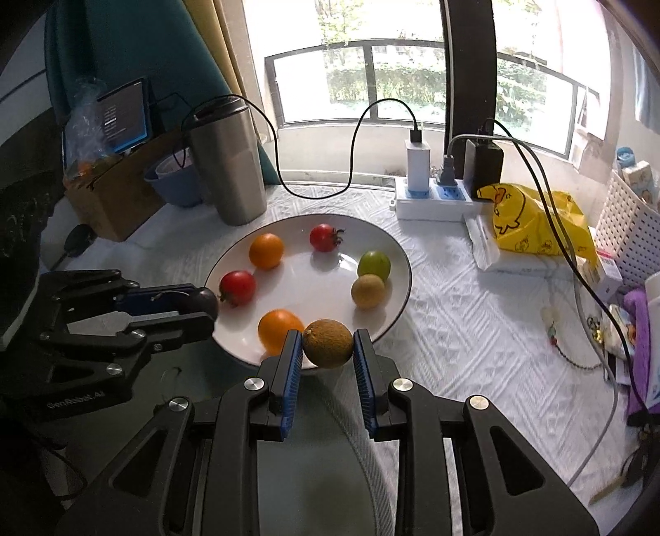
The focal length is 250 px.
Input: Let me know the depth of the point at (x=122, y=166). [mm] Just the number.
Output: 314
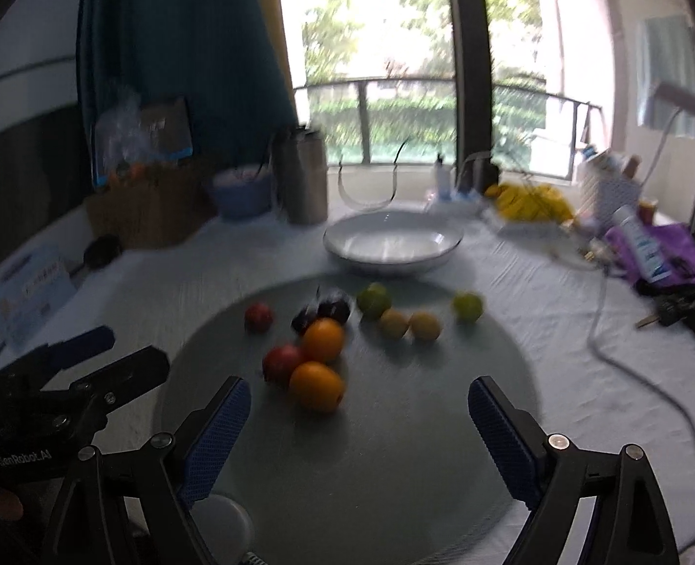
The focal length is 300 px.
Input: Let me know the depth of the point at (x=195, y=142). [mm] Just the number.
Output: 551
